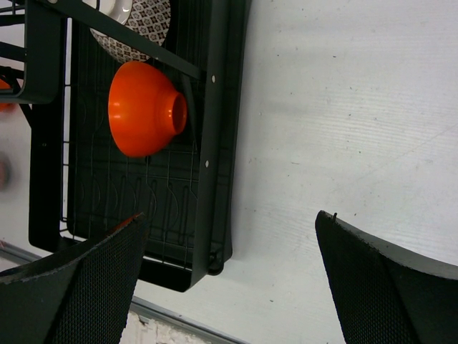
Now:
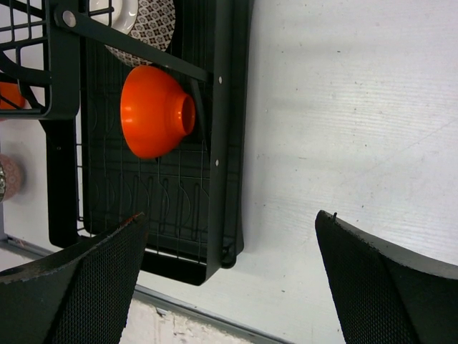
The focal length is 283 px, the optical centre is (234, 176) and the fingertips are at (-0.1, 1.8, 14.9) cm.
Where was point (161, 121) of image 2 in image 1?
[150, 118]
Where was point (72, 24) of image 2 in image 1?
[54, 0]
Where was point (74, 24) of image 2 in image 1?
[56, 0]
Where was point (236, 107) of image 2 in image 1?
[229, 109]
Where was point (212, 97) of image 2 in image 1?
[204, 95]
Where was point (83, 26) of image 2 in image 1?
[66, 5]
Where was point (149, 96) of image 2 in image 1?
[139, 92]
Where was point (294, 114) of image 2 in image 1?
[288, 118]
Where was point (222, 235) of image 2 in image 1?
[210, 240]
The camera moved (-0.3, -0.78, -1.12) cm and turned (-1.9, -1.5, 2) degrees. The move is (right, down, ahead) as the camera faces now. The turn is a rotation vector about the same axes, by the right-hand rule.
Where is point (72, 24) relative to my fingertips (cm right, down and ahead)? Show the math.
Same point in image 1: (54, 0)
Lens distortion: small
Without the rotation = (54, 0) rotated by (1.9, 1.5, -2) degrees = (54, -4)
Shift in y = -4 − 24 = -28 px
Pixels from centre = -4 − 176 = -180 px
Depth = (focal length × move down − pixels from centre × move ahead) / shift = (283 × (-0.78) − (-180) × (-1.12)) / (-28) = (-220.74 − 201.6) / (-28) = -422.34 / (-28) = 15.1 cm
Right of the camera ≈ -8.8 cm
Down from the camera ≈ -8.3 cm
From the fingertips = (right, down, depth) − fingertips = (-8.8, -8.3, 15.1) − (-0.1, 1.8, 14.9) = (-8.7, -10.1, 0.2) cm
Between the fingers? no
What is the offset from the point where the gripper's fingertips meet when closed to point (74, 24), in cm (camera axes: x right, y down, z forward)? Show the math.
Same point in image 1: (56, 0)
Lens distortion: small
Without the rotation = (56, 0) rotated by (1.9, 1.5, -2) degrees = (56, -4)
Shift in y = -4 − 24 = -28 px
Pixels from centre = -4 − 176 = -180 px
Depth = (focal length × move down − pixels from centre × move ahead) / shift = (283 × (-0.78) − (-180) × (-1.12)) / (-28) = (-220.74 − 201.6) / (-28) = -422.34 / (-28) = 15.1 cm
Right of the camera ≈ -8.7 cm
Down from the camera ≈ -8.3 cm
From the fingertips = (right, down, depth) − fingertips = (-8.7, -8.3, 15.1) − (-0.1, 1.8, 14.9) = (-8.6, -10.1, 0.2) cm
Between the fingers? no
